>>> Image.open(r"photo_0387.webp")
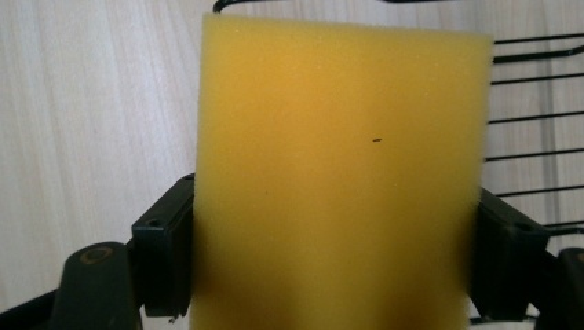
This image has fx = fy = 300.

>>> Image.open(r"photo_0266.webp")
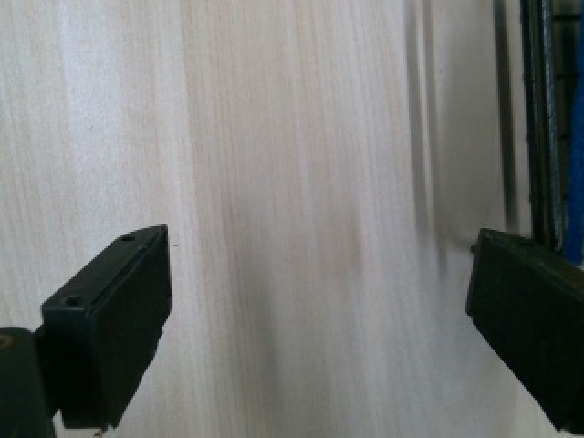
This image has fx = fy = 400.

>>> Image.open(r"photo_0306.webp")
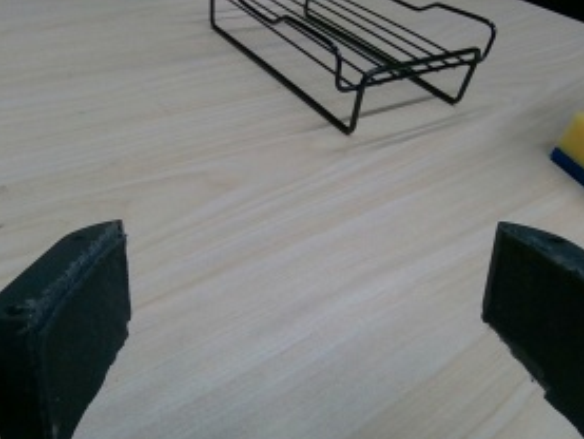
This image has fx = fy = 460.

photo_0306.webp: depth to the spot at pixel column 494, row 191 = 0.278 m
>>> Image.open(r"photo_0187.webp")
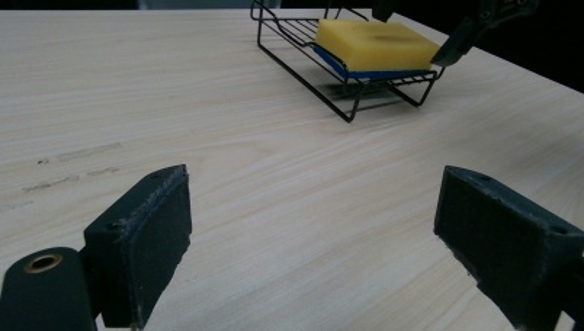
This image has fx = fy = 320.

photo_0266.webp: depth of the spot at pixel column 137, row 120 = 0.137 m
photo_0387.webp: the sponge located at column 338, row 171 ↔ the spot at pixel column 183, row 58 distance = 0.139 m
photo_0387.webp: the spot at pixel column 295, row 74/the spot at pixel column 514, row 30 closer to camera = the spot at pixel column 295, row 74
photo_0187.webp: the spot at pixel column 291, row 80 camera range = 0.359 m
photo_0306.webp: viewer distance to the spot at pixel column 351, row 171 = 0.273 m
